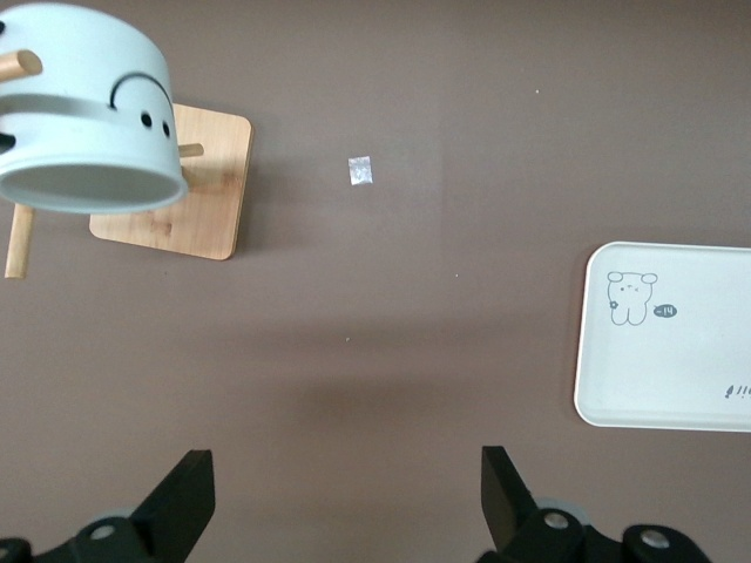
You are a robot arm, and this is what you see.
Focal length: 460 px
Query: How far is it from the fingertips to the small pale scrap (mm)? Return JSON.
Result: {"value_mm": 394}
